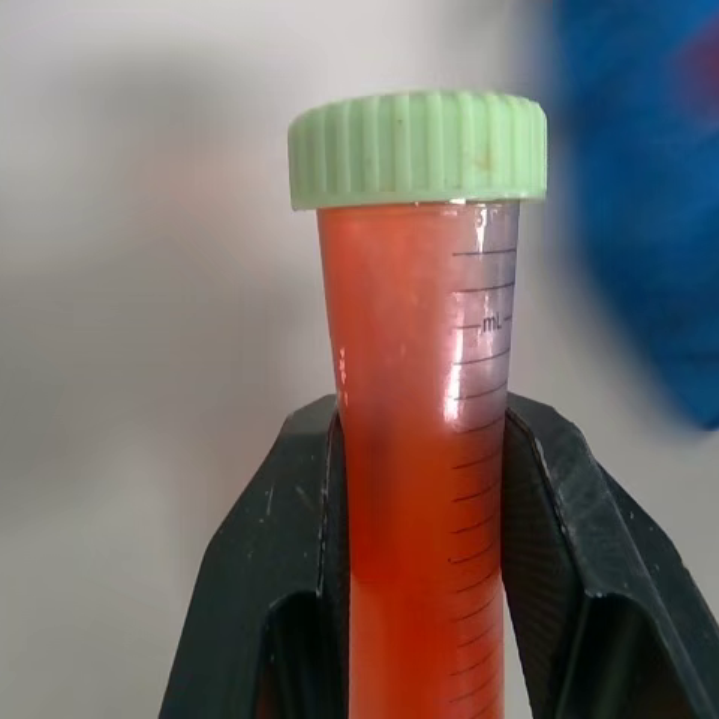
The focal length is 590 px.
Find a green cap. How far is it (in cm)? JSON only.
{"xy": [412, 146], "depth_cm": 6.6}
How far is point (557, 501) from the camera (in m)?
0.066
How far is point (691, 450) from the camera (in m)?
0.166
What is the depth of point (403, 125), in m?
0.066
